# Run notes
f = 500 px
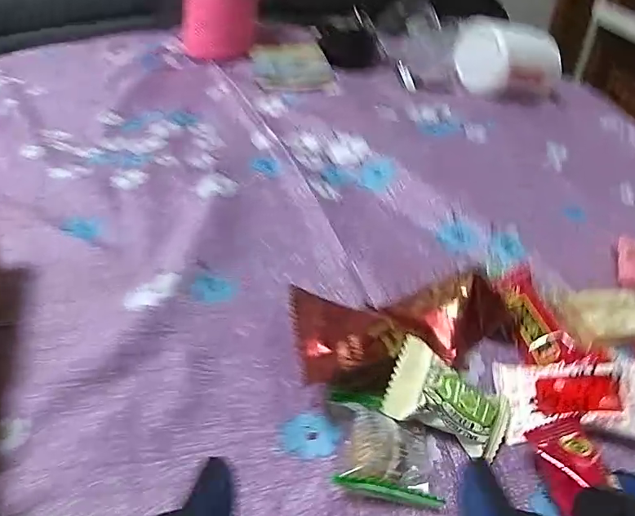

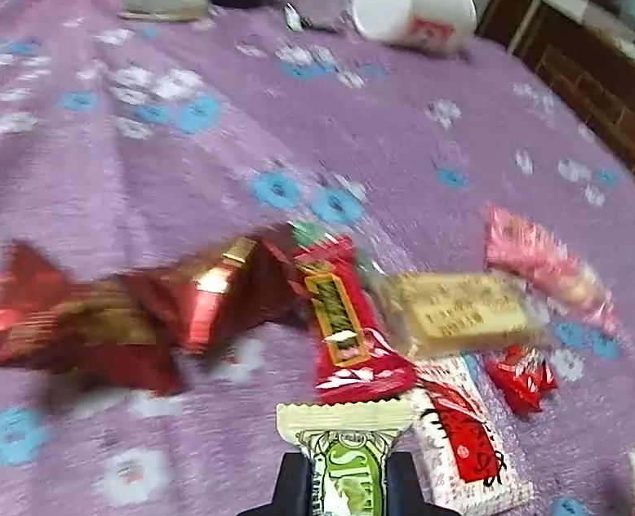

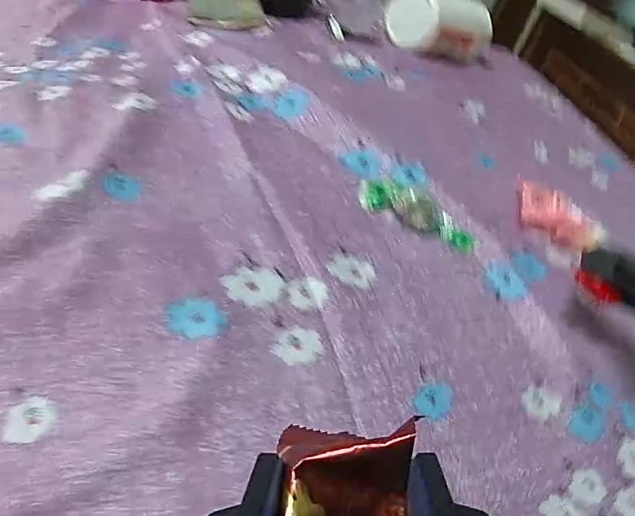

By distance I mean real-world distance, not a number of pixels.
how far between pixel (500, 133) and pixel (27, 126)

Roughly 0.382 meters.

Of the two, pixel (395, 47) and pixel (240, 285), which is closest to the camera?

Pixel (240, 285).

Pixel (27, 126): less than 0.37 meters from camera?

Yes.

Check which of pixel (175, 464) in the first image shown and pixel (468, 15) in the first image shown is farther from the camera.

Pixel (468, 15) in the first image shown.

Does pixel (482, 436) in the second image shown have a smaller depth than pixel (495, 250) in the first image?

Yes.

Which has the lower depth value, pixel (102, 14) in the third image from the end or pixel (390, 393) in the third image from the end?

Pixel (390, 393) in the third image from the end.

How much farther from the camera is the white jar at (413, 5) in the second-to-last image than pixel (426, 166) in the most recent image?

0.090 meters.

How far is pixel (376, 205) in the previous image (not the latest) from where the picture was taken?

Roughly 0.264 meters.

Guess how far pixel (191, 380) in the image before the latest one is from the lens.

Roughly 0.158 meters.

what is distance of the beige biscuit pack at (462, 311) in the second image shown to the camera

Roughly 0.200 meters.

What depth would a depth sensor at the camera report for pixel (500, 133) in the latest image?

Roughly 0.433 meters.

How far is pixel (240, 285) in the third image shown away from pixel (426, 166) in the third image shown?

Roughly 0.182 meters.

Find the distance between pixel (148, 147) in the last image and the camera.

Roughly 0.263 meters.

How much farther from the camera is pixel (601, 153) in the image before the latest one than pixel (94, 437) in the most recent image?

0.301 meters.

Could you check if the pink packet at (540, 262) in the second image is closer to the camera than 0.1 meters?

No.

